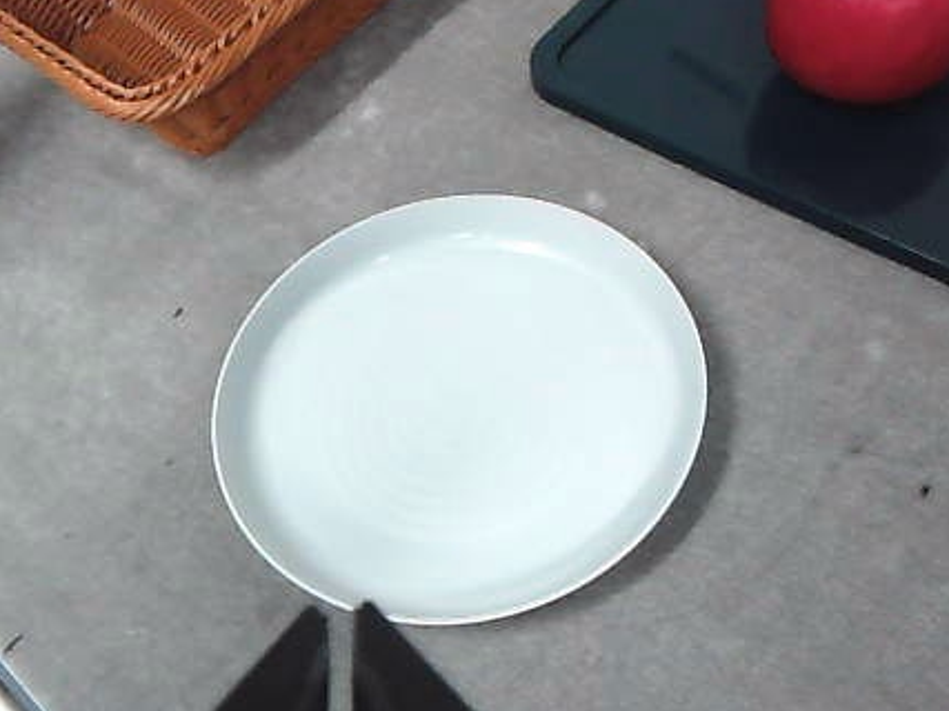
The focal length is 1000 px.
How wide is the plate from the gripper's point of view? Use a full sentence.
The width of the plate is 18.4 centimeters.
Along the viewing direction, how far away is the tray? Use a full sentence.
The distance from the camera to the tray is 43.0 centimeters.
what's the real distance the plate at [461, 405] to the tray at [718, 92]
Use a full sentence.
Between the plate and the tray, the distance is 18.2 centimeters.
